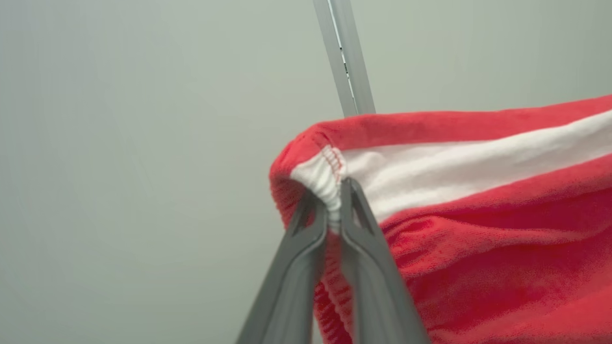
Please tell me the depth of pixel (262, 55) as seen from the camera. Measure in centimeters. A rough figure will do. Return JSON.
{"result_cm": 51}
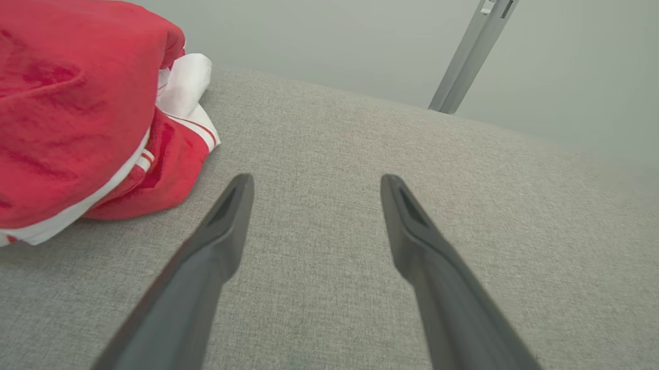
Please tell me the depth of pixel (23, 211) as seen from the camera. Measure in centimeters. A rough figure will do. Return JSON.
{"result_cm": 12}
